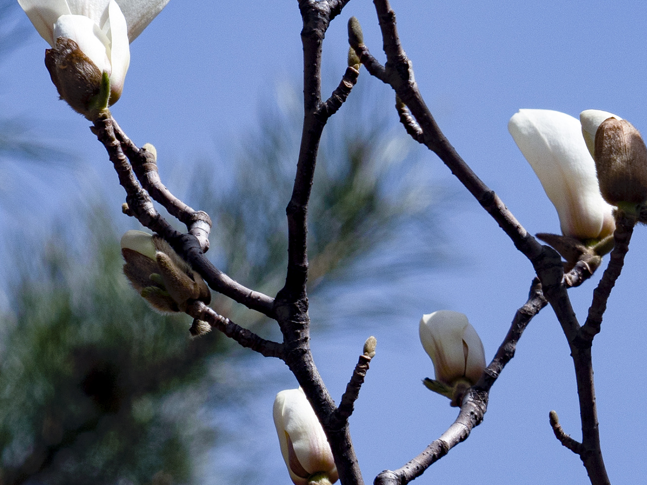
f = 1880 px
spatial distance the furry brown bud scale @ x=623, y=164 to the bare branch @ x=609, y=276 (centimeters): 3.8
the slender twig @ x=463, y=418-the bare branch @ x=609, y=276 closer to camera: bare branch
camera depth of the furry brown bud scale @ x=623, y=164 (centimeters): 63.1
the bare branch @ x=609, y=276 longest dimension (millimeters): 46
